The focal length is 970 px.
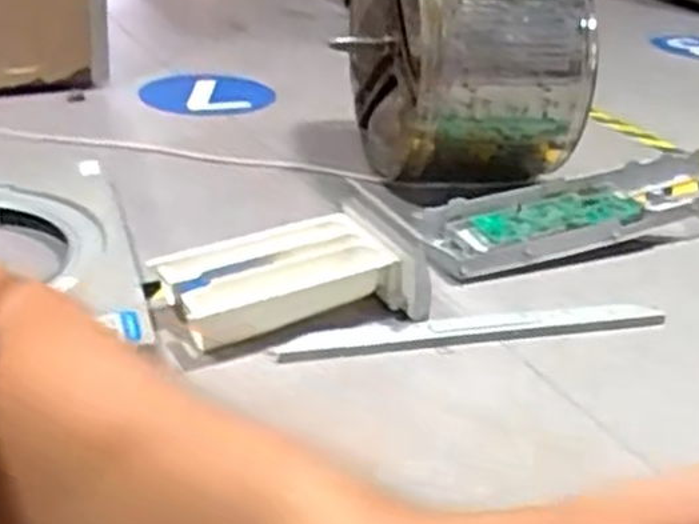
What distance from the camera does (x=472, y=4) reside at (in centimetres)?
142.7

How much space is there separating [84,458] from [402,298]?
3.427ft

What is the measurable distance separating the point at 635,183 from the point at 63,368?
1.403 meters

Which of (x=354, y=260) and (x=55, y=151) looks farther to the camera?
(x=55, y=151)

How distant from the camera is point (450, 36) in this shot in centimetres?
146.7

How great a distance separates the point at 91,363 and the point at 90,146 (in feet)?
4.776

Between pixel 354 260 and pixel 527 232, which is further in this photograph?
pixel 527 232

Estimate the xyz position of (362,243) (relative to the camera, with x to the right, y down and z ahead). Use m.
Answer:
(0.019, -0.026, 1.343)

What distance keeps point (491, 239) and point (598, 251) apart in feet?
0.542

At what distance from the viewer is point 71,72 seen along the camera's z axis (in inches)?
79.35

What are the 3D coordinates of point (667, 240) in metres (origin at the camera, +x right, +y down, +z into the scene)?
(0.519, -0.033, 1.538)

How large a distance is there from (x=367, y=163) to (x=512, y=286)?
43.4 centimetres

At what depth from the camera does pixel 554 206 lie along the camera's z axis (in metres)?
1.506

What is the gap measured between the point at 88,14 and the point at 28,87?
198mm

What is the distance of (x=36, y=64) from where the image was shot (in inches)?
76.09

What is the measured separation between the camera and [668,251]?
5.022 ft

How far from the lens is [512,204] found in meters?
1.520

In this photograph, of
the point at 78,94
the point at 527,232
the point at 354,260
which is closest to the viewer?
the point at 354,260

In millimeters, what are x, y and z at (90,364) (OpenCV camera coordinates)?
(-77, 30, 303)

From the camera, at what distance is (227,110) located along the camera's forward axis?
2013 mm

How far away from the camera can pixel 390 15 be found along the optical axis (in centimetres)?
165.9

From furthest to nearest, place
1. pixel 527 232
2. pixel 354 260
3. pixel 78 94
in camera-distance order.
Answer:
1. pixel 78 94
2. pixel 527 232
3. pixel 354 260

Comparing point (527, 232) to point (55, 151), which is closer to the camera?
point (527, 232)
